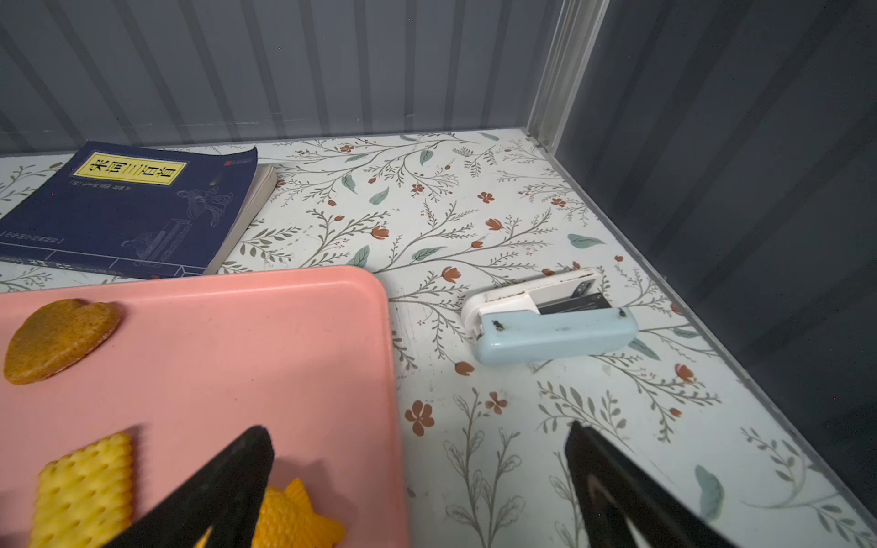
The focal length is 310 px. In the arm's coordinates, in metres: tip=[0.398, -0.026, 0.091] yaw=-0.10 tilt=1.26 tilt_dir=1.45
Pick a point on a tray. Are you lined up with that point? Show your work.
Tray: pixel (233, 352)
Going straight down, the gripper lands at: (417, 502)
Offset right in the image: about -0.114 m
Offset up in the image: about 0.067 m
Image right, in the arm's axes = (cos(yaw), sin(yaw)) = (cos(-0.10), sin(-0.10)) = (0.995, -0.100)
Image up, in the arm's axes = (-sin(yaw), cos(yaw)) = (0.100, 0.995)
Move = offset right * image right + offset up * image up = -0.114 * (0.995, -0.100) + 0.067 * (0.100, 0.995) = (-0.107, 0.078) m
Goal = tip + move = (0.398, -0.026) + (-0.107, 0.078) = (0.291, 0.052) m
Distance to move = sqrt((-0.107)^2 + 0.078^2) = 0.132 m
Lined up (within 0.02 m)? 0.132 >= 0.02, so no
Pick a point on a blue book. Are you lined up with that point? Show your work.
Blue book: pixel (135, 212)
Going straight down, the gripper lands at: (417, 502)
Offset right in the image: about -0.237 m
Offset up in the image: about 0.175 m
Image right, in the arm's axes = (cos(yaw), sin(yaw)) = (cos(-0.10), sin(-0.10)) = (0.995, -0.100)
Image up, in the arm's axes = (-sin(yaw), cos(yaw)) = (0.100, 0.995)
Move = offset right * image right + offset up * image up = -0.237 * (0.995, -0.100) + 0.175 * (0.100, 0.995) = (-0.218, 0.198) m
Goal = tip + move = (0.398, -0.026) + (-0.218, 0.198) = (0.180, 0.172) m
Distance to move = sqrt((-0.218)^2 + 0.198^2) = 0.294 m
Lined up (within 0.02 m)? 0.294 >= 0.02, so no
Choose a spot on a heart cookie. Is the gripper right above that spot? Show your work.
Heart cookie: pixel (65, 329)
Going straight down, the gripper lands at: (417, 502)
Offset right in the image: about -0.208 m
Offset up in the image: about 0.070 m
Image right, in the arm's axes = (cos(yaw), sin(yaw)) = (cos(-0.10), sin(-0.10)) = (0.995, -0.100)
Image up, in the arm's axes = (-sin(yaw), cos(yaw)) = (0.100, 0.995)
Move = offset right * image right + offset up * image up = -0.208 * (0.995, -0.100) + 0.070 * (0.100, 0.995) = (-0.200, 0.090) m
Goal = tip + move = (0.398, -0.026) + (-0.200, 0.090) = (0.198, 0.064) m
Distance to move = sqrt((-0.200)^2 + 0.090^2) = 0.219 m
Lined up (within 0.02 m)? 0.219 >= 0.02, so no
